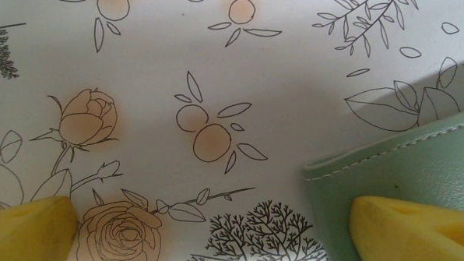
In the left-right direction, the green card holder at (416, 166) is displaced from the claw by 2.3 in right.
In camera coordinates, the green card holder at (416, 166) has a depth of 3.5 in.
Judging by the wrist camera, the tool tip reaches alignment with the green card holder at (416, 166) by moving up.
